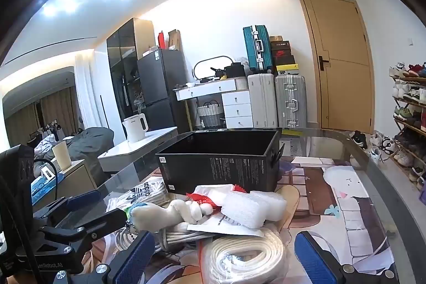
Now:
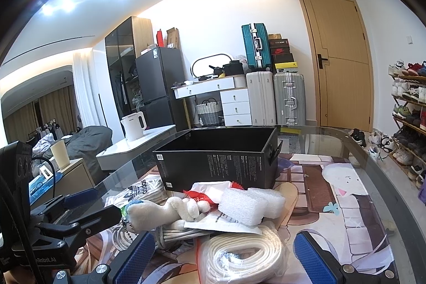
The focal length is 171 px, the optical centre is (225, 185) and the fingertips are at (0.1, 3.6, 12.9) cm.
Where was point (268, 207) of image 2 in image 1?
[270, 209]
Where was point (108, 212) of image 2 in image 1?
[113, 216]
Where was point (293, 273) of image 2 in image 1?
[294, 275]
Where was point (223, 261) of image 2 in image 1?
[226, 263]
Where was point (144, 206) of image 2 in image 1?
[148, 209]
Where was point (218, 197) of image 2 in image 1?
[220, 199]
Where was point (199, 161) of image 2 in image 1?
[201, 164]
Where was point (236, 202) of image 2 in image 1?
[239, 205]
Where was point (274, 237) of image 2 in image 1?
[276, 240]
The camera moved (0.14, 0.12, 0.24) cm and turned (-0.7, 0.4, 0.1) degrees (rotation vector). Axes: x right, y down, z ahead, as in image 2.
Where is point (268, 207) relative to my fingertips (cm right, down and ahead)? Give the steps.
In image 1: (270, 209)
Lens distortion: small
With the camera's turn undone = (270, 209) rotated by (0.7, -0.4, -0.1) degrees = (269, 207)
Shift in x = 269 − 268 = 1 px, too small to triangulate
Estimated depth ≈ 16.6 cm
Right of the camera ≈ 4.4 cm
Down from the camera ≈ 2.1 cm
Offset = (right, down, depth) − fingertips = (4.4, 2.1, 16.6) − (0.1, 3.6, 12.9) = (4.3, -1.5, 3.7) cm
If I closed now, would that point be between the fingertips? no
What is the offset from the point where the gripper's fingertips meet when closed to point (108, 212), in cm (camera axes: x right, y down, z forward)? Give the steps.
In image 1: (113, 216)
Lens distortion: too large to triangulate
Estimated depth ≈ 12.6 cm
Right of the camera ≈ -10.6 cm
Down from the camera ≈ 2.5 cm
Offset = (right, down, depth) − fingertips = (-10.6, 2.5, 12.6) − (0.1, 3.6, 12.9) = (-10.7, -1.1, -0.3) cm
If I closed now, would that point be between the fingertips? no
